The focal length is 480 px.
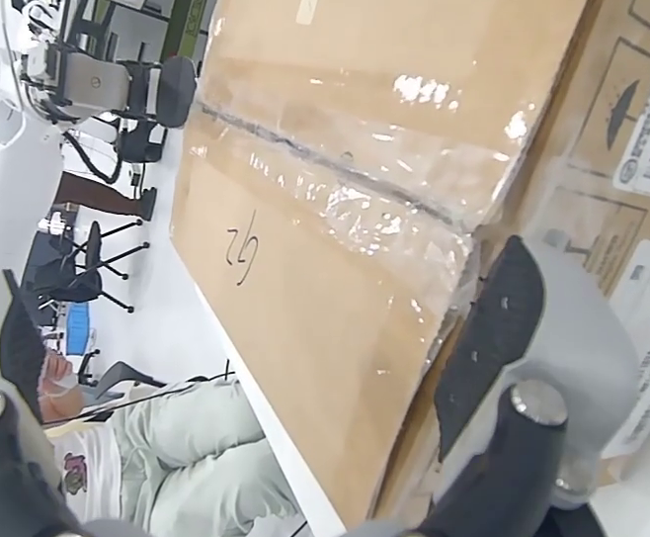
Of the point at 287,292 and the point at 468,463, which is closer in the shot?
the point at 468,463

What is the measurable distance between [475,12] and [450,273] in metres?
0.075

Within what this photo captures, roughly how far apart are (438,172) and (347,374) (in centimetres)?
7.8

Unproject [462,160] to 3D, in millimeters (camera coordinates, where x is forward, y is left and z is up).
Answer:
(135, -37, 30)

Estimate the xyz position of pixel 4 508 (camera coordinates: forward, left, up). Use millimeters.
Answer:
(60, 45, -34)

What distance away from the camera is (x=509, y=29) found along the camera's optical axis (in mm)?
126

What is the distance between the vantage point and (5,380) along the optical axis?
82 mm

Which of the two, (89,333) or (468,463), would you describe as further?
(89,333)

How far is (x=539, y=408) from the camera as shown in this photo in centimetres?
7.5

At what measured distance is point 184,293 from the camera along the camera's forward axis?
2.615 meters

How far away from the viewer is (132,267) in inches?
138.94

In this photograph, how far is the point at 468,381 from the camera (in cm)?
9.1

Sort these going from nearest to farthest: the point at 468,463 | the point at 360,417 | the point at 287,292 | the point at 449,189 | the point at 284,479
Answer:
the point at 468,463 → the point at 449,189 → the point at 360,417 → the point at 287,292 → the point at 284,479

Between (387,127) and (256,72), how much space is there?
135mm

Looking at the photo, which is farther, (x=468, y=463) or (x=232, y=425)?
(x=232, y=425)

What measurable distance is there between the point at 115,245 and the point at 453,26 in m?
4.081

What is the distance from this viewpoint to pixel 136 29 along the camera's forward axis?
1.819 metres

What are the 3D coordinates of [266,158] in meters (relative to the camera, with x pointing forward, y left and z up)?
(0.245, 0.033, 0.057)

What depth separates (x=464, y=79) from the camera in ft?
0.448

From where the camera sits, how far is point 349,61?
0.606ft

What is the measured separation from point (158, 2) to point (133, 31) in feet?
0.528

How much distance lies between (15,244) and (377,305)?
48.2cm

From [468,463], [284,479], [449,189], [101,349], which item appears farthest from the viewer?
[101,349]
